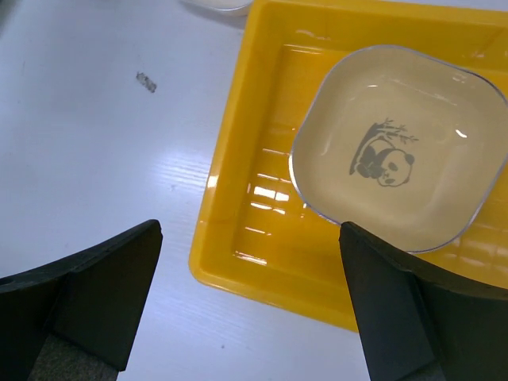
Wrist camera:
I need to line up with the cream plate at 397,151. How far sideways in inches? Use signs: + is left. -4.8
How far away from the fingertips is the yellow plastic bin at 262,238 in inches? 6.2
